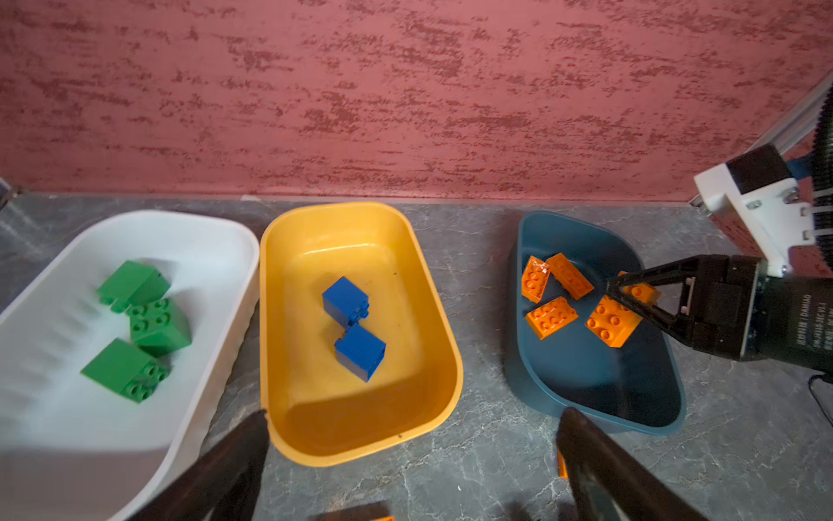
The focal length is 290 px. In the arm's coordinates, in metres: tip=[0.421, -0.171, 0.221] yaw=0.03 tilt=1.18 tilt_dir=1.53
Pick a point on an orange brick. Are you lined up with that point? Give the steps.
Orange brick: pixel (553, 315)
Going straight down, the gripper lands at: (374, 490)
Error right in the image: about 0.211 m
Error up in the image: about 0.162 m
Image right, in the arm's axes = (cos(yaw), sin(yaw)) = (cos(0.03), sin(0.03)) = (1.000, 0.030)
Image up, in the arm's axes = (-sin(yaw), cos(yaw)) = (-0.030, 1.000)
Move = error right * image right + error up * image up = 0.211 * (1.000, 0.030) + 0.162 * (-0.030, 1.000) = (0.206, 0.168) m
Target = tip + move = (0.421, -0.171) + (0.206, 0.168) = (0.627, -0.003) m
Distance to move = sqrt(0.206^2 + 0.168^2) = 0.266 m
Lined up (within 0.02 m)? 0.266 >= 0.02, so no
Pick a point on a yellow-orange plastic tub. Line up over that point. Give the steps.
Yellow-orange plastic tub: pixel (336, 418)
Going straight down, the gripper lands at: (374, 490)
Error right in the image: about -0.039 m
Error up in the image: about 0.050 m
Image right, in the arm's axes = (cos(yaw), sin(yaw)) = (cos(0.03), sin(0.03)) = (1.000, 0.030)
Image up, in the arm's axes = (-sin(yaw), cos(yaw)) = (-0.030, 1.000)
Move = error right * image right + error up * image up = -0.039 * (1.000, 0.030) + 0.050 * (-0.030, 1.000) = (-0.041, 0.049) m
Target = tip + move = (0.421, -0.171) + (-0.041, 0.049) = (0.380, -0.122) m
Distance to move = sqrt((-0.041)^2 + 0.049^2) = 0.064 m
Lined up already (within 0.02 m)? 0.064 >= 0.02, so no
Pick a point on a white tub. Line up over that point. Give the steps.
White tub: pixel (93, 451)
Going straight down, the gripper lands at: (374, 490)
Error right in the image: about -0.224 m
Error up in the image: about 0.023 m
Image right, in the arm's axes = (cos(yaw), sin(yaw)) = (cos(0.03), sin(0.03)) = (1.000, 0.030)
Image up, in the arm's axes = (-sin(yaw), cos(yaw)) = (-0.030, 1.000)
Move = error right * image right + error up * image up = -0.224 * (1.000, 0.030) + 0.023 * (-0.030, 1.000) = (-0.225, 0.016) m
Target = tip + move = (0.421, -0.171) + (-0.225, 0.016) = (0.196, -0.155) m
Distance to move = sqrt((-0.225)^2 + 0.016^2) = 0.226 m
Lined up already (within 0.02 m)? 0.226 >= 0.02, so no
